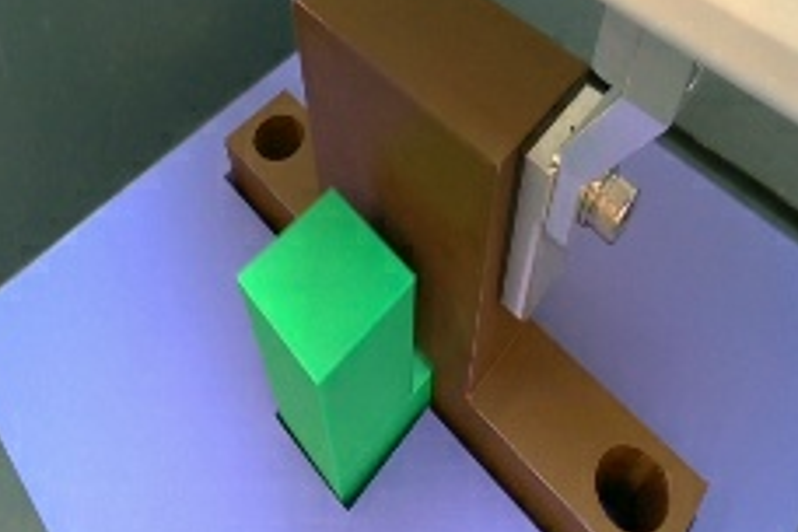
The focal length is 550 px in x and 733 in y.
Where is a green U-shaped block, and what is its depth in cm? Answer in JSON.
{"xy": [330, 306], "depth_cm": 12.3}
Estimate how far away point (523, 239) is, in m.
0.119
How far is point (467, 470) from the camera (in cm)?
16.3
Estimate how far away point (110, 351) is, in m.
0.179
